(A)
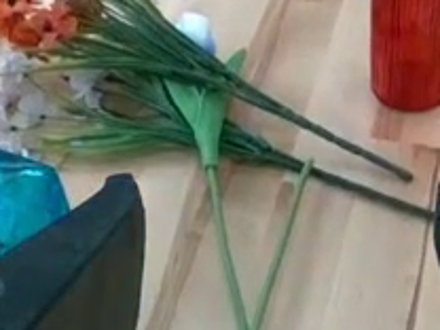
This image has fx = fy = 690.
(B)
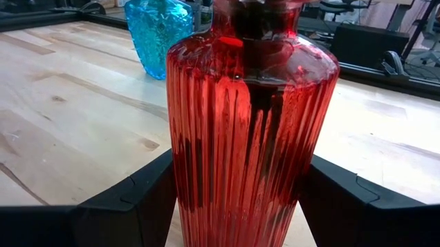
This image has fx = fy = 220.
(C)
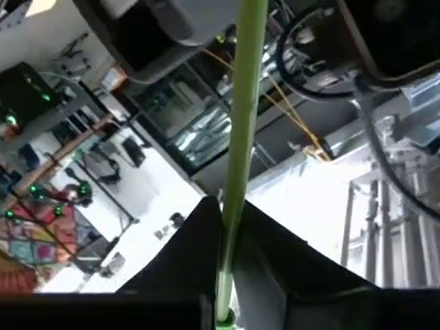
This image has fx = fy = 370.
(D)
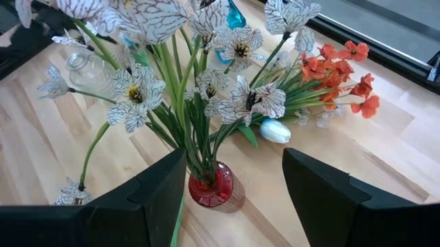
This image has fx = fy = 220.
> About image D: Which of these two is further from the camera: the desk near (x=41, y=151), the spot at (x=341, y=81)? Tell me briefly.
My answer is the desk near (x=41, y=151).
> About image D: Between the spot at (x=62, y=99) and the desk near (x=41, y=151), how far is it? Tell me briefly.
It's about 122 millimeters.
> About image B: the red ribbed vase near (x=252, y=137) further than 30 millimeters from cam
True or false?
True.
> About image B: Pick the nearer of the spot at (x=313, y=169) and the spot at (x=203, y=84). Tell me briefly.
The spot at (x=203, y=84).
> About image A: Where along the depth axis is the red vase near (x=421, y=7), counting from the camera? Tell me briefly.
That's 374 millimeters.
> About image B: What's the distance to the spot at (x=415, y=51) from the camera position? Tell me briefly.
2703 millimeters or so.
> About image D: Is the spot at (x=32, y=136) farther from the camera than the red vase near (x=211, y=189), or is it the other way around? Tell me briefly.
The spot at (x=32, y=136), I'd say.
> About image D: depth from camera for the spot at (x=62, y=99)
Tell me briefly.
The spot at (x=62, y=99) sits about 499 millimeters away.
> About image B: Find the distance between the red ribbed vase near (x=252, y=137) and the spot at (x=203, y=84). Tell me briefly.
About 20 millimeters, straight-line.
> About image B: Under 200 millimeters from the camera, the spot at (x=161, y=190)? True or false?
True.
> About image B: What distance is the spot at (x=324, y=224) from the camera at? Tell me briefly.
I'd estimate 79 millimeters.
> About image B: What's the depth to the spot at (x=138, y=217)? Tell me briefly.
Maybe 61 millimeters.
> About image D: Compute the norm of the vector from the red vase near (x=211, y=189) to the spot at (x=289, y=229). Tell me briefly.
Estimated: 148 millimeters.
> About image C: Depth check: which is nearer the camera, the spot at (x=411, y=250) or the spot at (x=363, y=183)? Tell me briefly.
Looks like the spot at (x=411, y=250).
